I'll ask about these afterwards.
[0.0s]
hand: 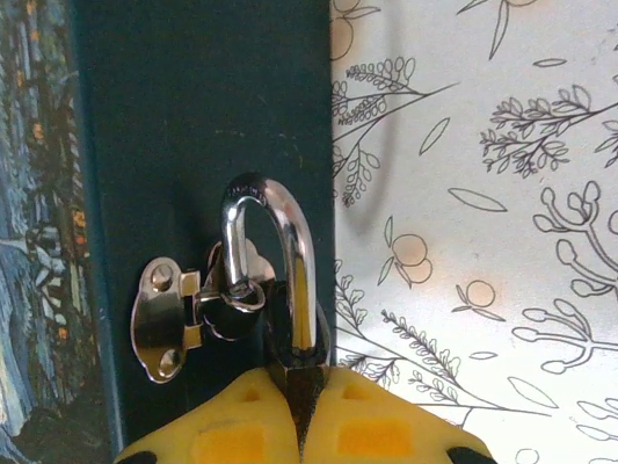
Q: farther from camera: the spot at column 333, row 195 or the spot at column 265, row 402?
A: spot at column 333, row 195
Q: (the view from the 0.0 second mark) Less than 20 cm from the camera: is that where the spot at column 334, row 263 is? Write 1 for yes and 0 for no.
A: 1
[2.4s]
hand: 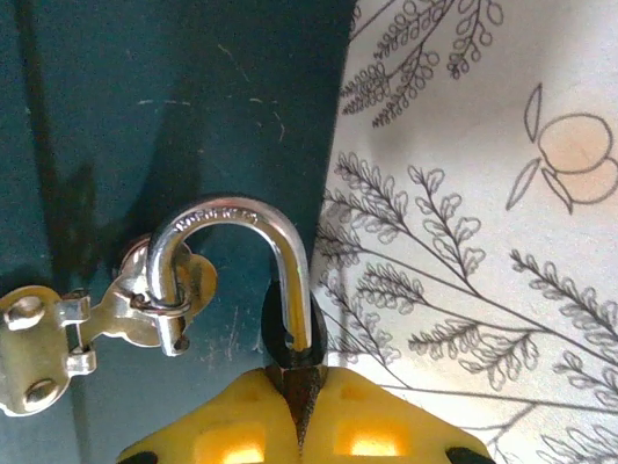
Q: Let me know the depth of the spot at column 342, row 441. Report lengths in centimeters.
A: 7
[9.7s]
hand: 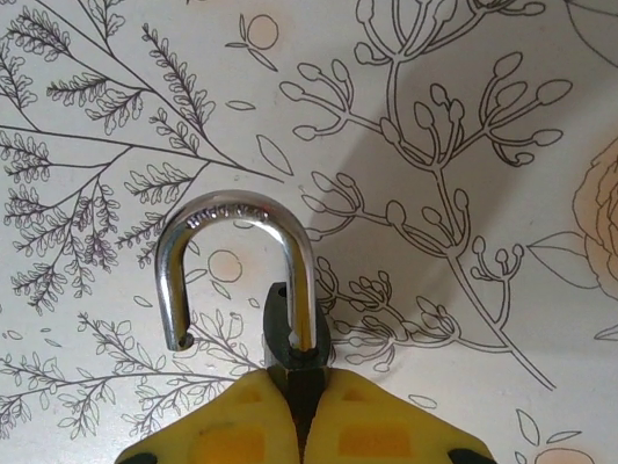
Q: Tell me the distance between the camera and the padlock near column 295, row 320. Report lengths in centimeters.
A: 9
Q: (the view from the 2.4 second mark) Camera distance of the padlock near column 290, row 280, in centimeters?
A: 8
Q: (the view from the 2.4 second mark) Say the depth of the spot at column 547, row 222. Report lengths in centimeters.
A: 7
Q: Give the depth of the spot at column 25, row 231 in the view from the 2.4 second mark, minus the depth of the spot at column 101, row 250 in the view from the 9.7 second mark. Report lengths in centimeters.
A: -5
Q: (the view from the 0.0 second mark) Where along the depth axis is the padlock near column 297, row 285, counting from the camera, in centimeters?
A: 8
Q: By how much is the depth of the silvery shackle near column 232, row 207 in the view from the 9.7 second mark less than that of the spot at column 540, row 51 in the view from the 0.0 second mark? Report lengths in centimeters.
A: 2
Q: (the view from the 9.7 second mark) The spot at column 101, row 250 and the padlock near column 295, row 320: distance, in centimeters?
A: 6
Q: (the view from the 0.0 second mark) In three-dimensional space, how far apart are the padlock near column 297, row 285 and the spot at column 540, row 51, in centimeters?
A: 7
